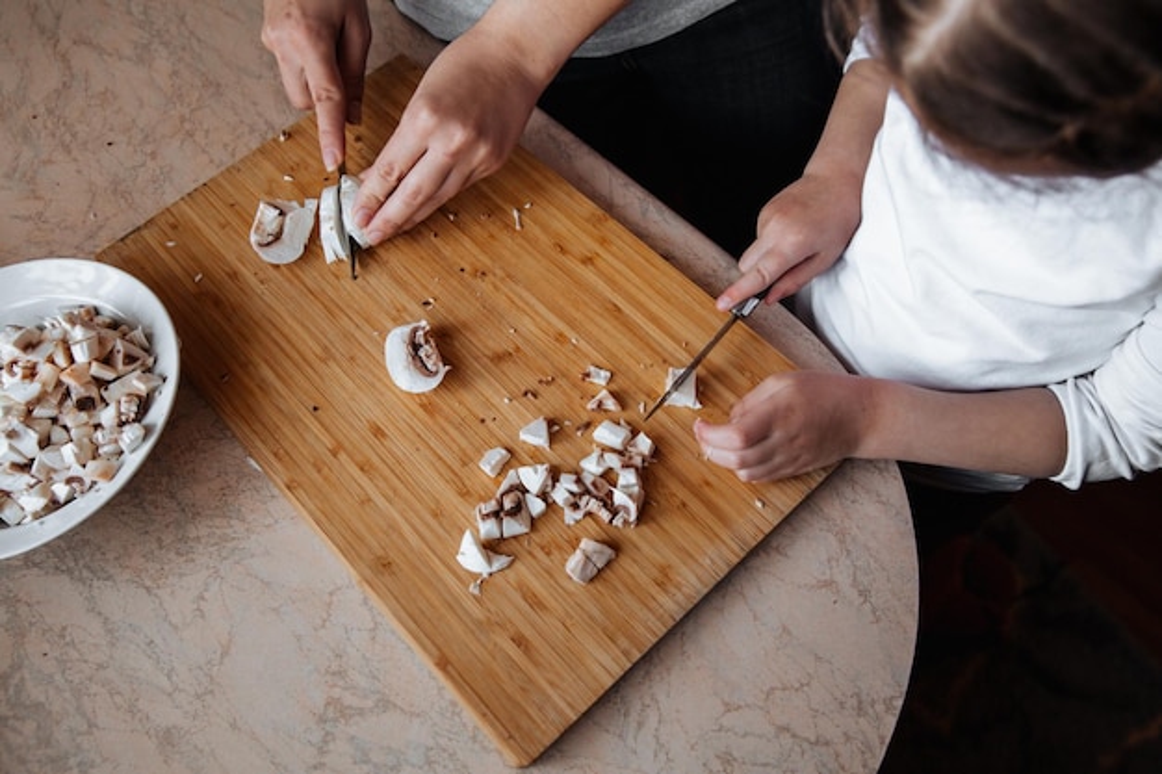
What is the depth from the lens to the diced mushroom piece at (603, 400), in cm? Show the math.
Edges: (585, 406), (622, 408)
Physical span parallel to the image plane ≈ 3.4 cm
Span in the image = √((622 - 585)² + (408 - 406)²) = 37 px
Focal length ≈ 890 px
Distance = focal length × physical span / span in the image = 890 × 3.4 / 37 = 81.8 cm
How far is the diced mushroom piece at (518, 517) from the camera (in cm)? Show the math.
Edges: (512, 490), (517, 536)
Physical span parallel to the image plane ≈ 4.1 cm
Span in the image = √((517 - 512)² + (536 - 490)²) = 46 px
Distance = focal length × physical span / span in the image = 890 × 4.1 / 46 = 79.3 cm
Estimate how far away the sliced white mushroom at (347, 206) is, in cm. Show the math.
Edges: (333, 182), (340, 261)
Physical span parallel to the image plane ≈ 8.0 cm
Span in the image = √((340 - 333)² + (261 - 182)²) = 79 px
Distance = focal length × physical span / span in the image = 890 × 8.0 / 79 = 90.1 cm
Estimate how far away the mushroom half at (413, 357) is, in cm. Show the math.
Edges: (397, 326), (430, 392)
Physical span parallel to the image plane ≈ 6.9 cm
Span in the image = √((430 - 397)² + (392 - 326)²) = 74 px
Distance = focal length × physical span / span in the image = 890 × 6.9 / 74 = 83.0 cm
